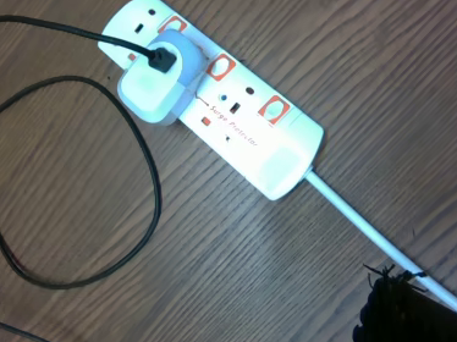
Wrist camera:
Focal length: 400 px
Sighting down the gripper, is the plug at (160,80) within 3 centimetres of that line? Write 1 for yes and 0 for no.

1

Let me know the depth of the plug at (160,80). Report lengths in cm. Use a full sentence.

From the viewpoint of this photo, the plug at (160,80) is 29.0 centimetres away.

